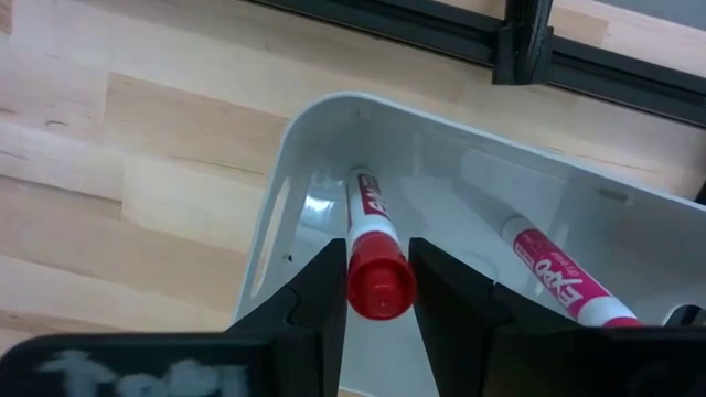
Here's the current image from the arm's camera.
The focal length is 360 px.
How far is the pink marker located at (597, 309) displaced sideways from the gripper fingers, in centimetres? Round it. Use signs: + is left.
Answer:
-8
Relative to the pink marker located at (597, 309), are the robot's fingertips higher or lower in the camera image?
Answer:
higher
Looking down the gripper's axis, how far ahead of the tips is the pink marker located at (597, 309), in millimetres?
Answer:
7
